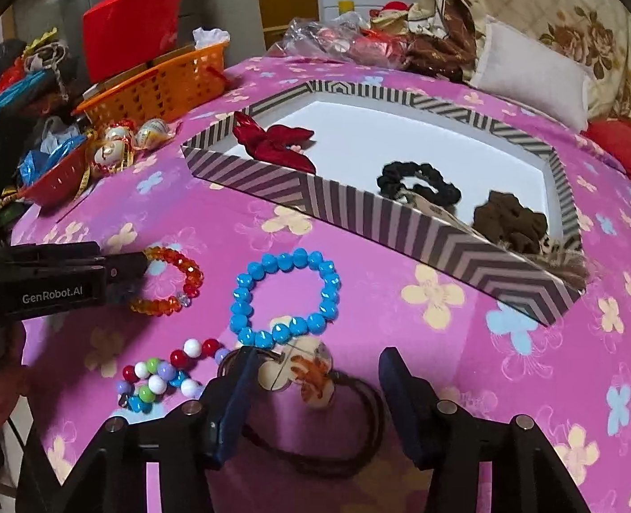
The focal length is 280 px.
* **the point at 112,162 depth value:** 29.8cm.
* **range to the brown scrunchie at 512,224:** 14.0cm.
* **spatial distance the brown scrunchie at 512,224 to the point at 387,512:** 17.0cm.
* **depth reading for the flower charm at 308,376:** 11.6cm.
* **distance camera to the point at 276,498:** 8.2cm.
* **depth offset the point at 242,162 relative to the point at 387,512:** 11.6cm.
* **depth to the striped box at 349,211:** 16.4cm.
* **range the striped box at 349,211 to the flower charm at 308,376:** 9.7cm.
